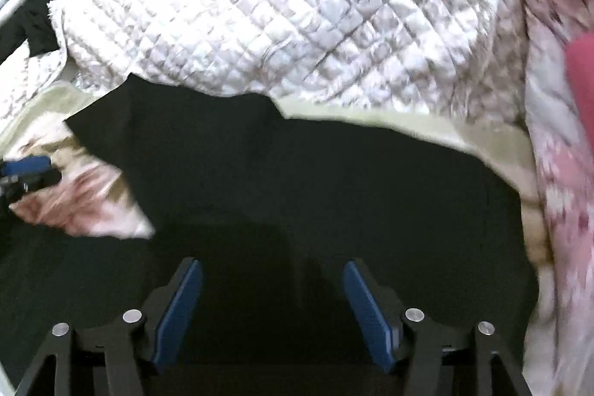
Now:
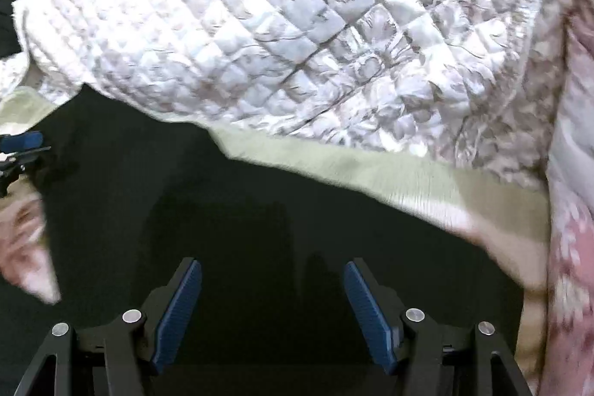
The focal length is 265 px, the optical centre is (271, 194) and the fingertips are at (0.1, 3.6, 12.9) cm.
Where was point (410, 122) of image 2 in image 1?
[414, 89]
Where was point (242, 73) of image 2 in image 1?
[287, 57]
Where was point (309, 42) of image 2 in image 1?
[339, 33]
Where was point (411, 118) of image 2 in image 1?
[415, 86]
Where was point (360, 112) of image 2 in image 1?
[377, 84]
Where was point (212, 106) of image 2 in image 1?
[258, 86]
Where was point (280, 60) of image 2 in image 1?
[317, 46]
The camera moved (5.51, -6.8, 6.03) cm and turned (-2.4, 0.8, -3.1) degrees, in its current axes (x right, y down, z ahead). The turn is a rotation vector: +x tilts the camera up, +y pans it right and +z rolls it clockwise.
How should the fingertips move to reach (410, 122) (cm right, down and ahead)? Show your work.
In image 1: (414, 89)
Lens distortion: too large to triangulate
Depth ≈ 22.5 cm
Right of the camera ≈ 13.5 cm
Down from the camera ≈ -7.0 cm
From the fingertips = (right, down, depth) - fingertips = (13.5, -7.0, 22.5) - (0.1, 3.6, 12.9) = (13.4, -10.6, 9.6) cm
Between the fingers? no
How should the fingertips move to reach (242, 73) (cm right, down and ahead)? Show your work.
In image 1: (287, 57)
Lens distortion: too large to triangulate
Depth ≈ 24.3 cm
Right of the camera ≈ -2.9 cm
Down from the camera ≈ -12.0 cm
From the fingertips = (right, down, depth) - fingertips = (-2.9, -12.0, 24.3) - (0.1, 3.6, 12.9) = (-3.0, -15.6, 11.4) cm
Between the fingers? no
